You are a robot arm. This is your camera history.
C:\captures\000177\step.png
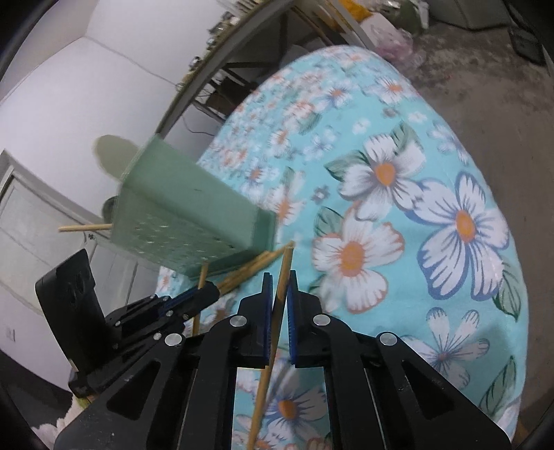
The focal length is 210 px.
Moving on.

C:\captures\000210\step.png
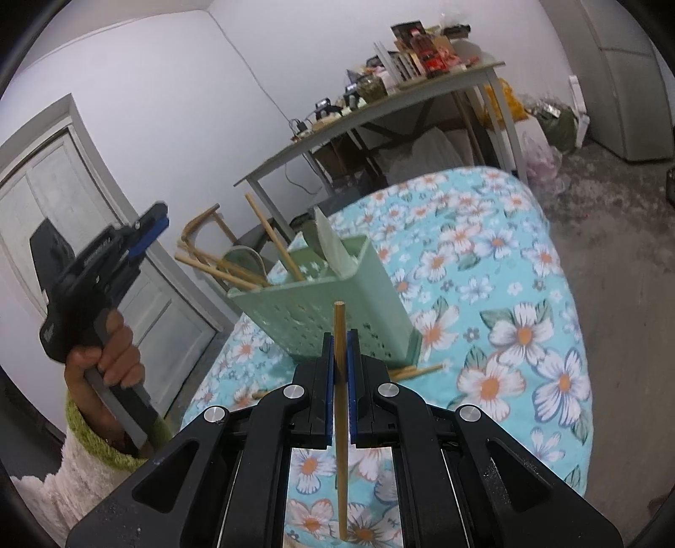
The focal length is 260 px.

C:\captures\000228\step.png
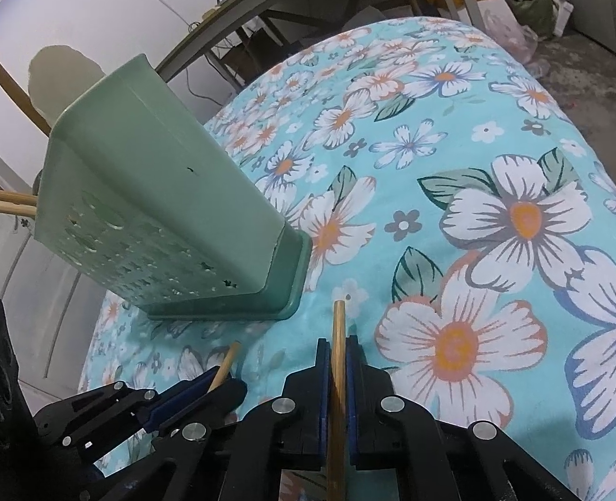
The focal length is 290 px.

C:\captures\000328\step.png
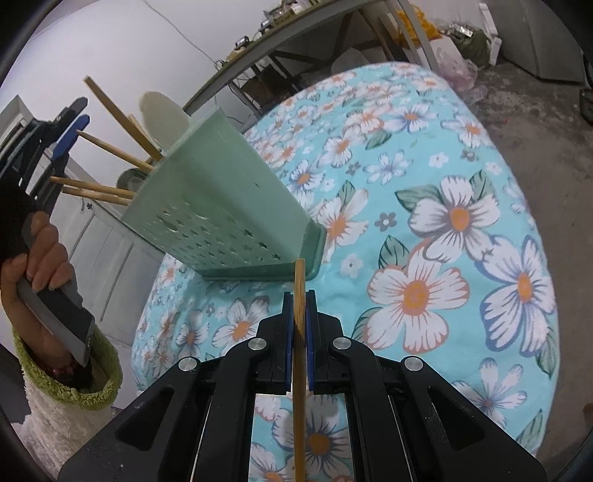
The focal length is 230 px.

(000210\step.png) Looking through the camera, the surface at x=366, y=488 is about 7.1 inches away.
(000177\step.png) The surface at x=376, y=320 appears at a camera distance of 4.0 inches.
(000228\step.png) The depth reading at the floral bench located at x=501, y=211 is 4.2 inches.
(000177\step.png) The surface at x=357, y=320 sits 4.3 inches from the camera.
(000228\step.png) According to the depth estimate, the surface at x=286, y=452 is 2.5 inches from the camera.
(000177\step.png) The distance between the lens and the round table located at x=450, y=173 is 3.9 inches.
